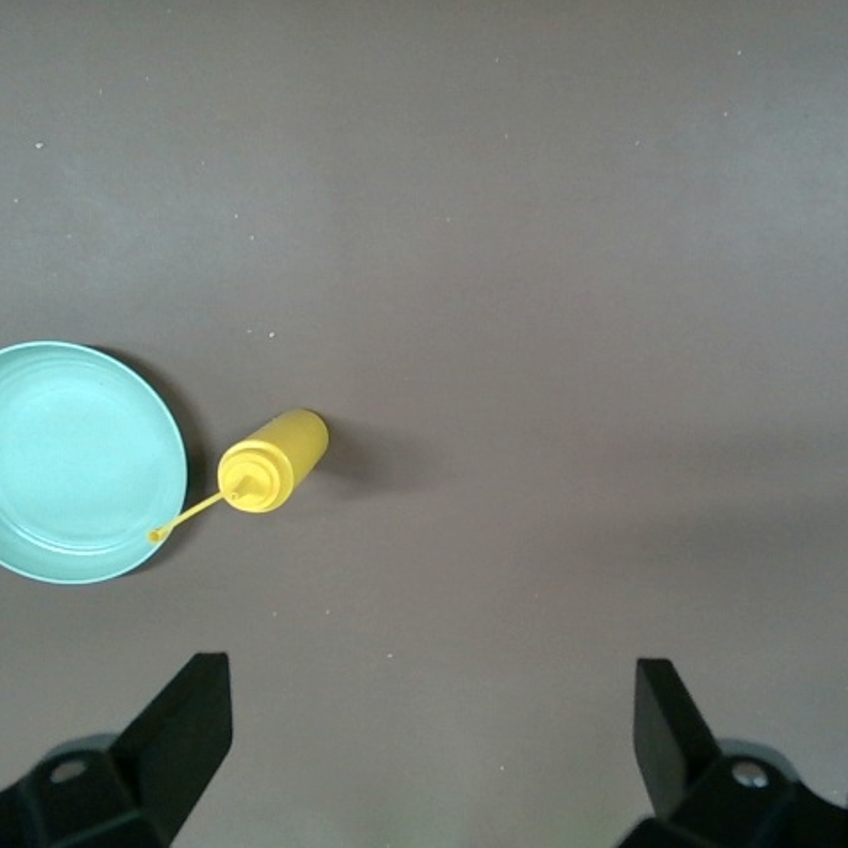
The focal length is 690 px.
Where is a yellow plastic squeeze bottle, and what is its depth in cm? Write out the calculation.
Pixel: (263, 465)
Opposite edges: (219, 463), (267, 511)
Size in the image = √((267 - 219)² + (511 - 463)²) = 68 px
Actual size ≈ 4.2 cm
Distance = focal length · actual size / size in the image = 690 · 4.2 / 68 = 42.6 cm
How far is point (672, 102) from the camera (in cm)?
53.4
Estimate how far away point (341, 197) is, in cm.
53.9
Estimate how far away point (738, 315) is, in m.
0.56
